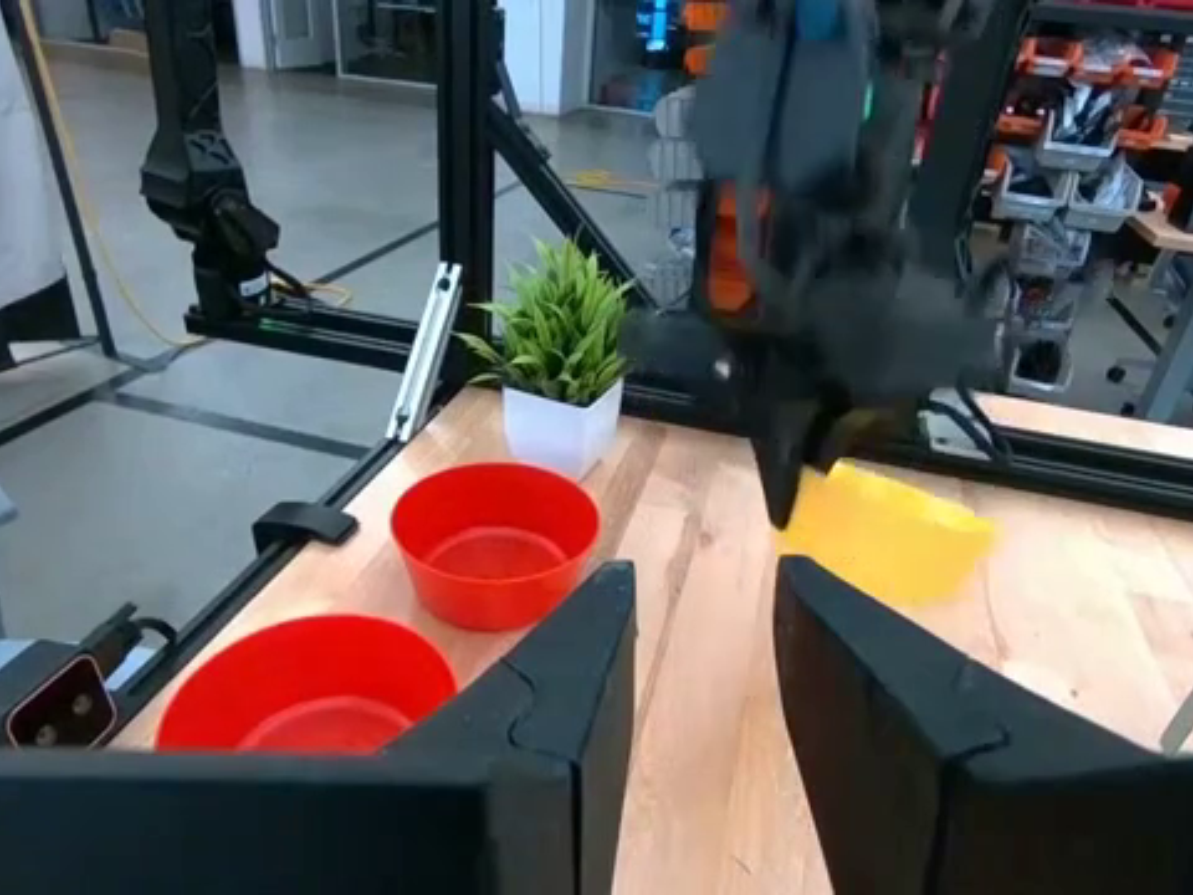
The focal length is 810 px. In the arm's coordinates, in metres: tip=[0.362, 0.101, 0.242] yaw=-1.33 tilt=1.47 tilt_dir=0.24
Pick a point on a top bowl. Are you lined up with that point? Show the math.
Top bowl: at (498, 520)
Where the gripper would land if it went straight down: below the image
Gap right in the image ≈ -0.076 m
Gap up in the image ≈ 0.355 m
Image right, in the arm's axes = (cos(yaw), sin(yaw)) = (cos(-1.33), sin(-1.33)) = (0.238, -0.971)
Image up, in the arm's axes = (-sin(yaw), cos(yaw)) = (0.971, 0.238)
Move = gap right × image right + gap up × image up = -0.076 × (0.238, -0.971) + 0.355 × (0.971, 0.238) = (0.327, 0.158) m
New position = tip + move = (0.362, 0.101) + (0.327, 0.158) = (0.689, 0.259) m
Distance to move = √(0.327² + 0.158²) = 0.363 m
Lined up (within 0.02 m)? 0.363 ≥ 0.02, so no
